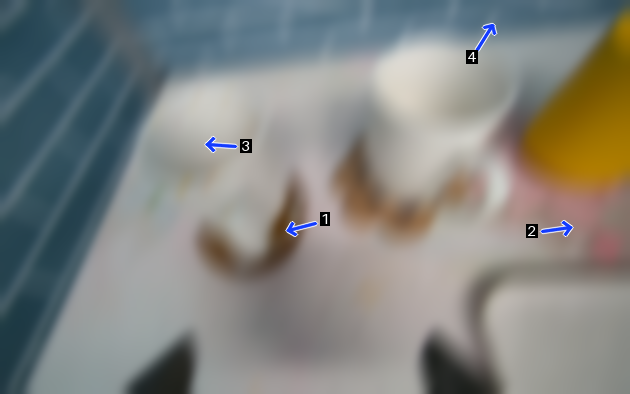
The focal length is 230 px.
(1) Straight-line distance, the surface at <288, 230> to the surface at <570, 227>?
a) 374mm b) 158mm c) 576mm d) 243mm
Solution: d
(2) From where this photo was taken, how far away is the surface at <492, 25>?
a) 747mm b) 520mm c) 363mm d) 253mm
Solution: c
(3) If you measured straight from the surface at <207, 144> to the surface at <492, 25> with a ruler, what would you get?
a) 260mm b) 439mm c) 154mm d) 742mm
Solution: b
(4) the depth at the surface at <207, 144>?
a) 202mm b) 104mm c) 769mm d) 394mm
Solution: a
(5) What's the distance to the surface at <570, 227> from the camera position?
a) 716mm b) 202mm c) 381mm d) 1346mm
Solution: b
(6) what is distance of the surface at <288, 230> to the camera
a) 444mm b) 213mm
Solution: b
